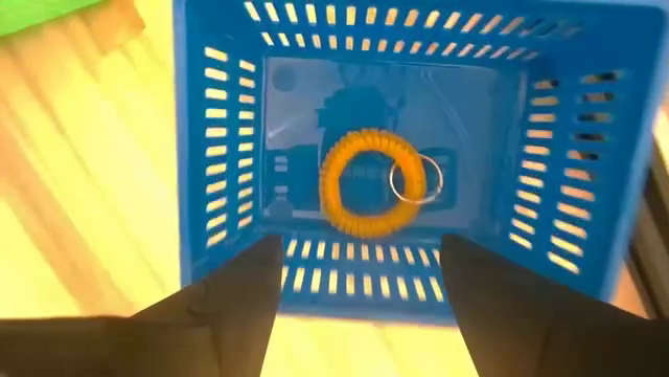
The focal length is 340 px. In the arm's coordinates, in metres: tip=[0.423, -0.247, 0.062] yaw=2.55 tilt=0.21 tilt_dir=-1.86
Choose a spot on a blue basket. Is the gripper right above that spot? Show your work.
Blue basket: at (355, 157)
Going straight down, the gripper lands at: (360, 208)
Error right in the picture ≈ -0.002 m
Error up in the picture ≈ 0.025 m
Picture right, in the arm's axes = (cos(yaw), sin(yaw)) = (cos(2.55), sin(2.55)) = (-0.830, 0.558)
Picture up, in the arm's axes = (-sin(yaw), cos(yaw)) = (-0.558, -0.830)
Move = error right × picture right + error up × picture up = -0.002 × (-0.830, 0.558) + 0.025 × (-0.558, -0.830) = (-0.012, -0.022) m
Goal = tip + move = (0.423, -0.247) + (-0.012, -0.022) = (0.411, -0.269) m
Length of the move = √((-0.012)² + (-0.022)²) = 0.025 m
Lined up (within 0.02 m)? 0.025 ≥ 0.02, so no
